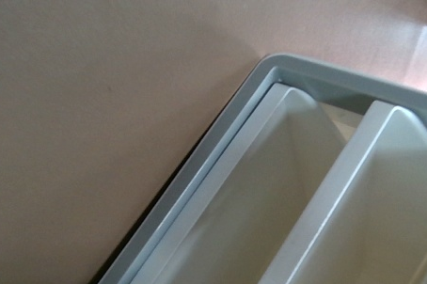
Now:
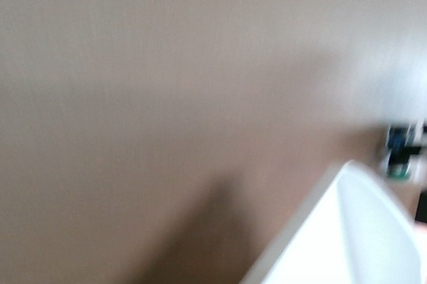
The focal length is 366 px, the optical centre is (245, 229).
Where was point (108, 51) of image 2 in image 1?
out of view
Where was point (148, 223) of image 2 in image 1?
out of view
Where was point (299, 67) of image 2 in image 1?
out of view
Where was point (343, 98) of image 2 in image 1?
out of view
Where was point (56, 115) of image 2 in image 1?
out of view
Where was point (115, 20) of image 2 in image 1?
out of view
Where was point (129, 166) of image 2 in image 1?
out of view
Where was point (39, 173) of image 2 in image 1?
out of view
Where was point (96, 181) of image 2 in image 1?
out of view
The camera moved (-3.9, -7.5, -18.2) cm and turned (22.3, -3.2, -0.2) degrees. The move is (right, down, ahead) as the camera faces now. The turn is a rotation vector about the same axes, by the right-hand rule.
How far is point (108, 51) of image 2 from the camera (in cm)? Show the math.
Match in image 1: out of view, so can't triangulate
Depth by eye: about 18.6 cm
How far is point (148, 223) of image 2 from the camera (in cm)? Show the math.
Match in image 1: out of view, so can't triangulate
Depth by eye: about 23.7 cm
